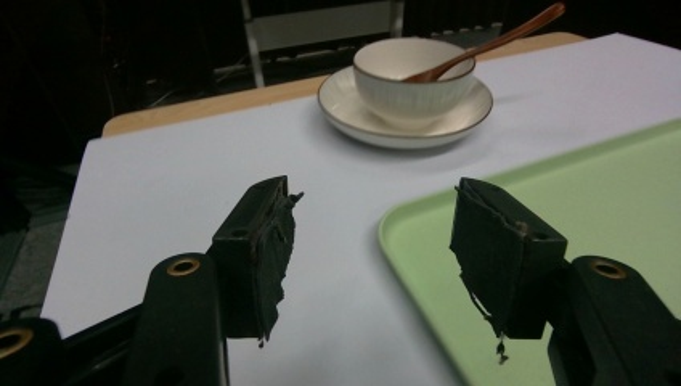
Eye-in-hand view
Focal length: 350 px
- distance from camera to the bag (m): No bag in view.
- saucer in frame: 1.
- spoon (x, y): [490, 44]
